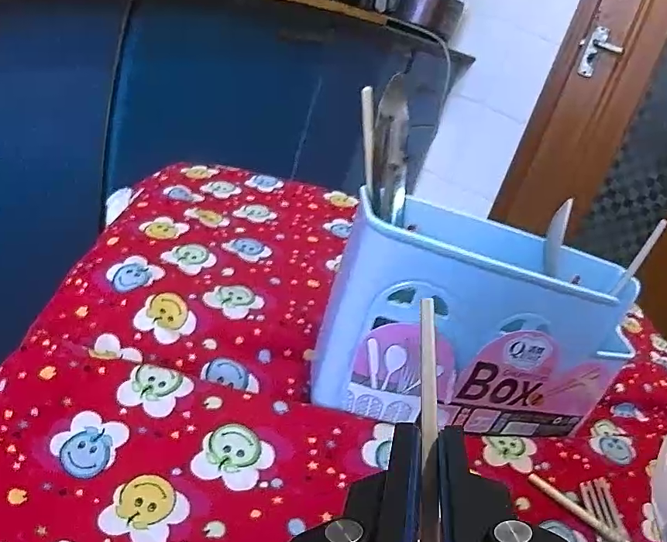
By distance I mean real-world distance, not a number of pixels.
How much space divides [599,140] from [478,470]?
139.6cm

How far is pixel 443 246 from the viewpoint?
0.701ft

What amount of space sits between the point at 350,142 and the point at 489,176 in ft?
2.042

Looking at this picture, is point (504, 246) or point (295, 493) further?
point (504, 246)

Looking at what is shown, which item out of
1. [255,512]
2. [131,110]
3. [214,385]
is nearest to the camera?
[255,512]

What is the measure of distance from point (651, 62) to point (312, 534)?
5.175 ft

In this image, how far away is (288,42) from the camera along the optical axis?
785 mm

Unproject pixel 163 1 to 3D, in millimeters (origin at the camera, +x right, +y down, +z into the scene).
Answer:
(-242, -355, 535)

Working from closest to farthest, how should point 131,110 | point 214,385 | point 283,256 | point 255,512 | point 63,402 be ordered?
point 255,512, point 63,402, point 214,385, point 283,256, point 131,110

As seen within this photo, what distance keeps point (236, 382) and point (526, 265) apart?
0.194 meters

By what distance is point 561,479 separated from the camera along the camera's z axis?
0.242m

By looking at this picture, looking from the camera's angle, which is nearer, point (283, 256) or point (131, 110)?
point (283, 256)

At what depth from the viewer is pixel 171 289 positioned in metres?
0.310

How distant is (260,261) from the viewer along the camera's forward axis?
0.378 meters

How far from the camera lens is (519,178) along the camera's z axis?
1477mm

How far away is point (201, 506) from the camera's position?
18.8cm

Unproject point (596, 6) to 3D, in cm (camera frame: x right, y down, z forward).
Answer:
(76.4, -86.1, 116.6)

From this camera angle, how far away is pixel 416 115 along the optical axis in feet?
4.608

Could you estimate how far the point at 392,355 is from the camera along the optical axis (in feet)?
0.780

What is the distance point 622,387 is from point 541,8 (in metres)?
1.413

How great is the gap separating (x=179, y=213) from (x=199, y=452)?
0.241 m

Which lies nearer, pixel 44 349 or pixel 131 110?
pixel 44 349

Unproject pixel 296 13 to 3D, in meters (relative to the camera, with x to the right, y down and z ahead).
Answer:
(-0.084, -0.449, 0.753)
